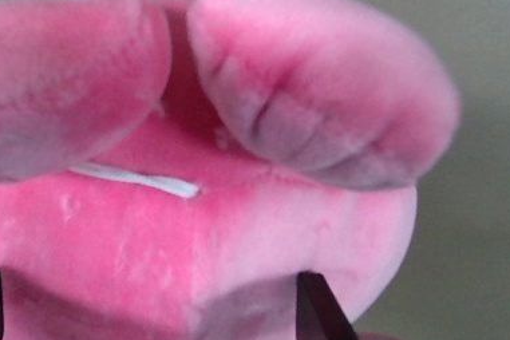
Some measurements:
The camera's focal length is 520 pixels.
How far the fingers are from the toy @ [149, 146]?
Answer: 0.066m.
